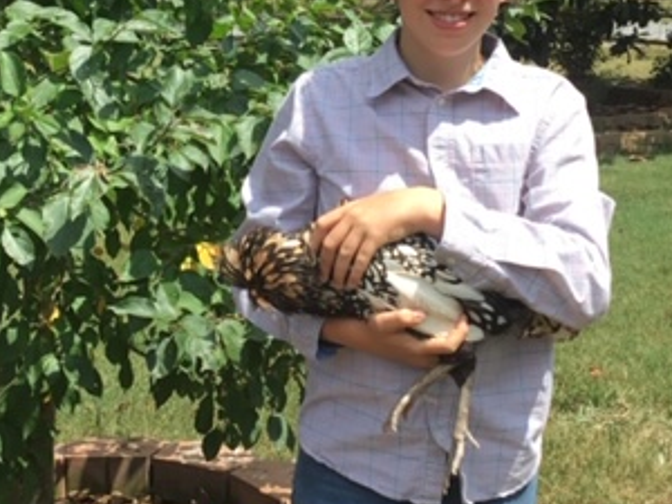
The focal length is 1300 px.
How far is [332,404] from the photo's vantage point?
79.3 inches

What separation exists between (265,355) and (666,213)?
233 inches

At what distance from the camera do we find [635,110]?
12.9 metres

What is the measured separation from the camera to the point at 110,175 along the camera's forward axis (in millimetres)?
2295

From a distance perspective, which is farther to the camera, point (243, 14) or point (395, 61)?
point (243, 14)

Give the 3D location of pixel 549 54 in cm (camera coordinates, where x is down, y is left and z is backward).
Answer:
(-195, -211, -1287)

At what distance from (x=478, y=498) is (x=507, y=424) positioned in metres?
0.12

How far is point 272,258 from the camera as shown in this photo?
1.92 metres

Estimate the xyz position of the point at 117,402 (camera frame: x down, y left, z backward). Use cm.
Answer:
(60, 87, -520)

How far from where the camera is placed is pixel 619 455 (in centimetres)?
455

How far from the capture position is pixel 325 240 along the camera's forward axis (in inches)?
71.9

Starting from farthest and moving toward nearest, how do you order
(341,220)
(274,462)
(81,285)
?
(274,462), (81,285), (341,220)

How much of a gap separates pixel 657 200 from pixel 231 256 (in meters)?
7.30

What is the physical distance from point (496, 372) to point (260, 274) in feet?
1.27

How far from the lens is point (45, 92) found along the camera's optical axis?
2385 mm

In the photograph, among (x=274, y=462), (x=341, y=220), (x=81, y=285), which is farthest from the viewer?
(x=274, y=462)

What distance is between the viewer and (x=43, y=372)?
263 cm

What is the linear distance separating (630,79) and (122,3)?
41.8ft

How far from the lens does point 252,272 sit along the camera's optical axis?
1950 millimetres

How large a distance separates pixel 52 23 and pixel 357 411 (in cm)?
114

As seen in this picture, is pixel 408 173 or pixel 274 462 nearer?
pixel 408 173

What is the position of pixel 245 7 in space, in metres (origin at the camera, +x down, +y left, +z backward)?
(-0.56, 0.21, -2.93)
